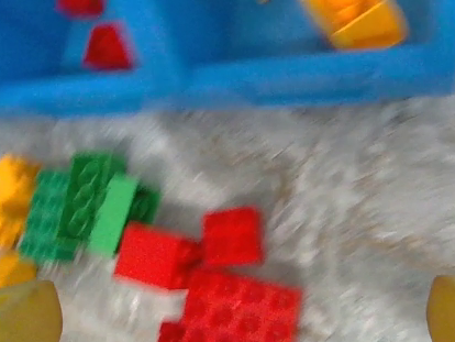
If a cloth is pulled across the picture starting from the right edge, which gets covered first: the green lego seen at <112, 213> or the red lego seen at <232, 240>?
The red lego.

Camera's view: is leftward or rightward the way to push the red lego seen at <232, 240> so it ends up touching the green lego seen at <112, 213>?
Leftward.

